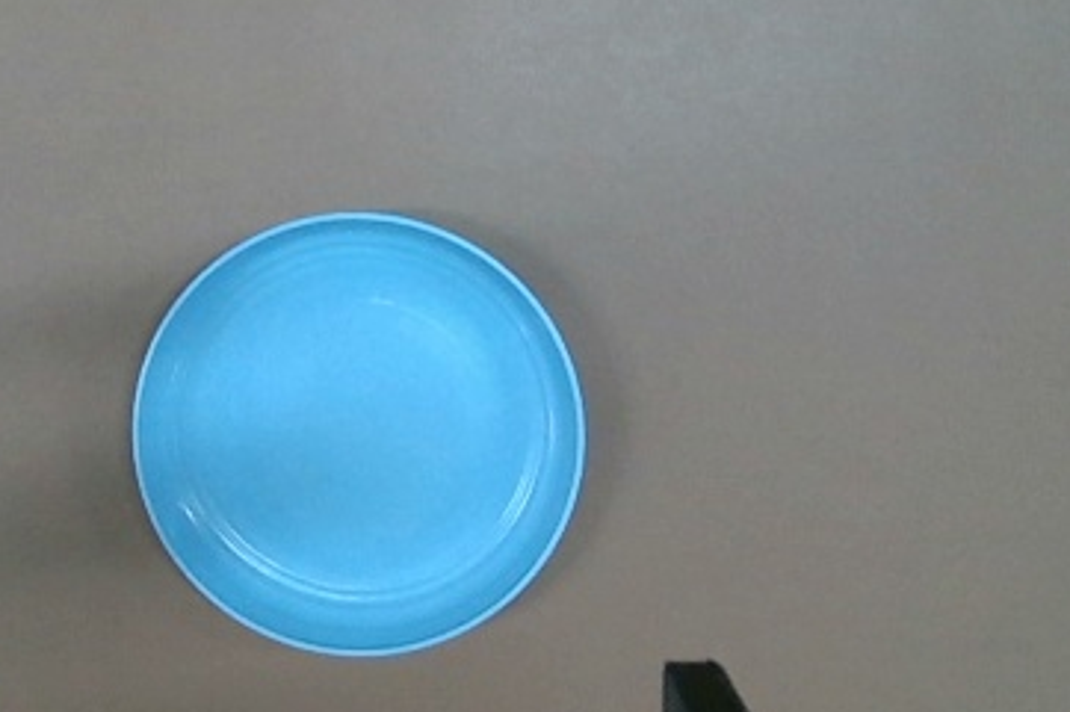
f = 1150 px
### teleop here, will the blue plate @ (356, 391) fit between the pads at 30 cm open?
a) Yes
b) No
a

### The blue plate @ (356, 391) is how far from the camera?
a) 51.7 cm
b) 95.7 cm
a

